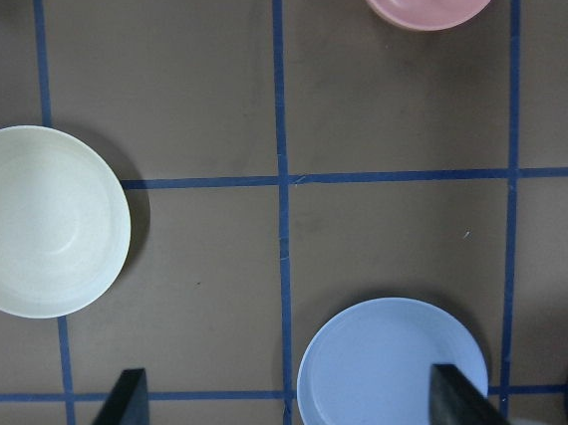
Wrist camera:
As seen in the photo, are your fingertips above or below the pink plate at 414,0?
below
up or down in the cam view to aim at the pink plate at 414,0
up
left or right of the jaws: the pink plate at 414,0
right
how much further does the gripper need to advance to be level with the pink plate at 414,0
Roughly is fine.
318 millimeters
